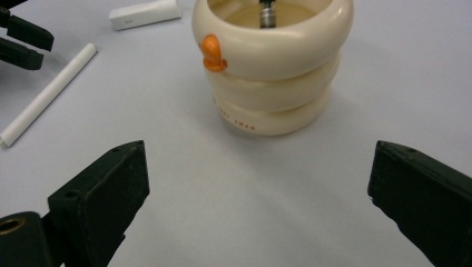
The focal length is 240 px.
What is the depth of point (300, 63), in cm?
13.7
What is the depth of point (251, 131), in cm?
19.4
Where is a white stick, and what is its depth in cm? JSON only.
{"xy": [18, 126], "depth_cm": 23.6}
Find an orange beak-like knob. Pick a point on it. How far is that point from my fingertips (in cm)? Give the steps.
Where the fingertips would meet: at (254, 151), depth ≈ 11.2 cm
Orange beak-like knob: at (215, 63), depth ≈ 14.4 cm
Ahead = object depth − fingertip depth = 14.4 − 11.2 = 3.2 cm
Right of the fingertips ≈ -2.1 cm
Down from the fingertips ≈ -5.0 cm
Distance = √(ahead² + right² + down²) = √(3.2² + (-2.1)² + (-5.0)²) = 6.3 cm
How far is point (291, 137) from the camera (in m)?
0.204
